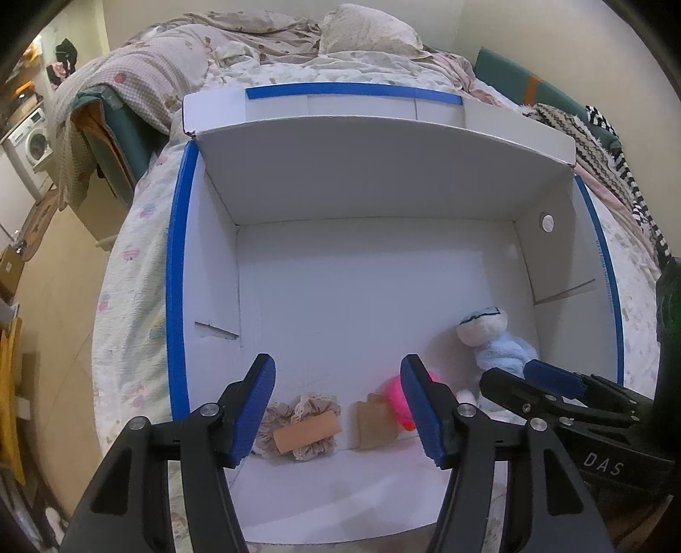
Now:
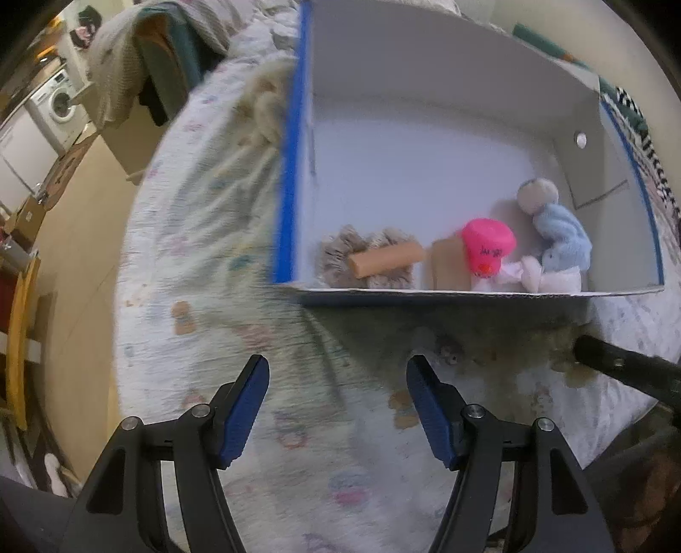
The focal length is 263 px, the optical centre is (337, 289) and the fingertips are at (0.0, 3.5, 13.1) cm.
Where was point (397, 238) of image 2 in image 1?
[319, 404]
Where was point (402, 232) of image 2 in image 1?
[324, 397]
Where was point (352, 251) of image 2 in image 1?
[278, 419]
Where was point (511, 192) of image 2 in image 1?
[455, 316]
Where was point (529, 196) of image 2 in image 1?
[470, 336]
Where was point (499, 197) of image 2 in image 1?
[438, 328]
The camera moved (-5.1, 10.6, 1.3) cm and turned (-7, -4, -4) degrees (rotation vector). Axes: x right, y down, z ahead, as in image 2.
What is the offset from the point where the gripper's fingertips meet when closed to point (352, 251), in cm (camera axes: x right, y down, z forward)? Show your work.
Match in image 1: (278, 419)
Lens distortion: too large to triangulate
Estimated depth ~ 19.1 cm
Right of the camera = (x - centre x) * depth / focal length = (352 - 337) * 19.1 / 263 = 1.1 cm
Down from the camera = (y - centre y) * depth / focal length = (251 - 289) * 19.1 / 263 = -2.8 cm
From the fingertips = (right, down, depth) - fingertips = (1.1, -2.8, 19.1) - (0.0, 3.5, 13.1) = (1.1, -6.3, 6.0) cm
Would the fingertips close on that exact spot? no
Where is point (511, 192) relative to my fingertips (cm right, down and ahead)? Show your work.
Match in image 1: (455, 316)
Lens distortion: too large to triangulate
Estimated depth ~ 21.3 cm
Right of the camera ~ 17.9 cm
Down from the camera ~ -10.0 cm
From the fingertips = (right, down, depth) - fingertips = (17.9, -10.0, 21.3) - (0.0, 3.5, 13.1) = (17.9, -13.5, 8.2) cm
Would the fingertips close on that exact spot? no
